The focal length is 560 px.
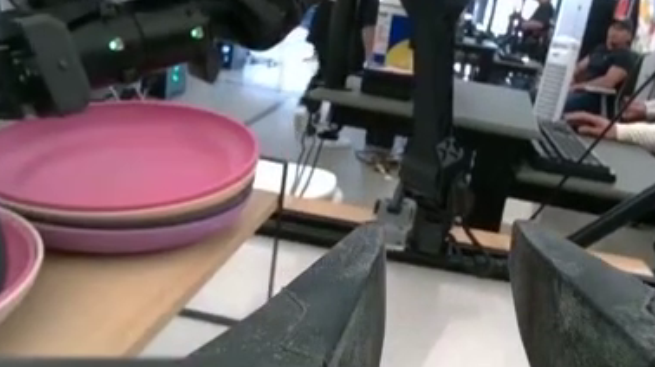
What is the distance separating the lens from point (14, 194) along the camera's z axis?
358 mm

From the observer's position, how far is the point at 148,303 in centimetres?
34.3

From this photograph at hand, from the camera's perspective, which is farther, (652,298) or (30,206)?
(30,206)

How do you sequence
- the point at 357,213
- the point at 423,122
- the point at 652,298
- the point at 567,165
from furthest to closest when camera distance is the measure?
the point at 567,165
the point at 357,213
the point at 423,122
the point at 652,298

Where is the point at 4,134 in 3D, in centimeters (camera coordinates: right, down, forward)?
(-23.7, -3.7, 44.6)

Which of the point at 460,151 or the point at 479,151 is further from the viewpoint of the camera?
the point at 479,151

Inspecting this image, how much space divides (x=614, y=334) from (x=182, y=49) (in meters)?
0.390

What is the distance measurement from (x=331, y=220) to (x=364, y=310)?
29.10 inches

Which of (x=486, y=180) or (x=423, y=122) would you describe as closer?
(x=423, y=122)

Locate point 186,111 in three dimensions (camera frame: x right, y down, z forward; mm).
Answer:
(-120, -63, 503)

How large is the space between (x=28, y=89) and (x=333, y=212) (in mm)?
554

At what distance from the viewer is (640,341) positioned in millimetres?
58

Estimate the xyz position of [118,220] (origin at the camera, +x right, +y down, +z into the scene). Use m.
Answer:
(-0.124, 0.022, 0.357)

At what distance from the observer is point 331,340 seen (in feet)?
0.213

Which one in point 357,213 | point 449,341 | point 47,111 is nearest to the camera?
point 47,111

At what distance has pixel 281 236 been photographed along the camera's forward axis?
779 mm

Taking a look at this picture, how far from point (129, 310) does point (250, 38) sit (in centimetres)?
22.3

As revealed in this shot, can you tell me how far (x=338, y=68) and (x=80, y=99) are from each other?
2.680ft

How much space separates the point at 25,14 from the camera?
0.349 m

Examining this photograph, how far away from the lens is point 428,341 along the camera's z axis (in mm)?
587

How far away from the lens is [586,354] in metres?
0.070

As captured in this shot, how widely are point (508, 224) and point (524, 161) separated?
0.402 ft

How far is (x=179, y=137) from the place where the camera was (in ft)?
1.601
